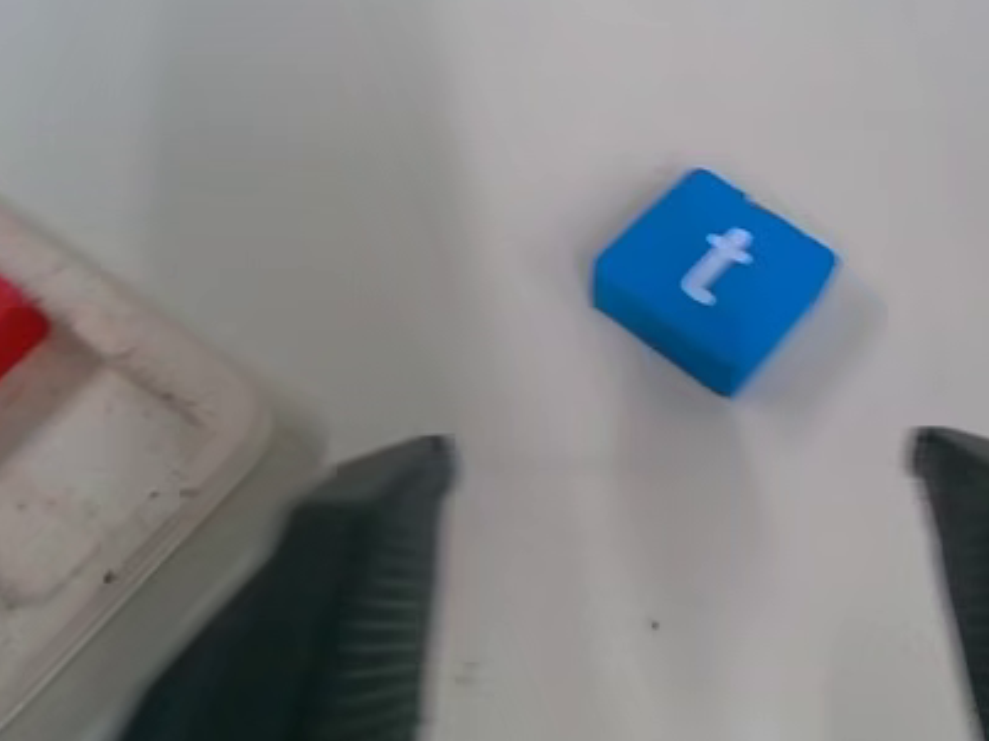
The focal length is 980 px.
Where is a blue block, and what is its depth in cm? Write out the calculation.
Location: (709, 276)
Opposite edges: (635, 223), (787, 331)
Span in pixels = √((787 − 635)² + (331 − 223)²) = 186 px
Actual span ≈ 3.2 cm
Depth = focal length × actual span ÷ span in pixels = 980 × 3.2 ÷ 186 = 16.9 cm
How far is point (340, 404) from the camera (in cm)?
15.5
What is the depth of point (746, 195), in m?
0.171
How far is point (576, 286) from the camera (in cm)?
17.2
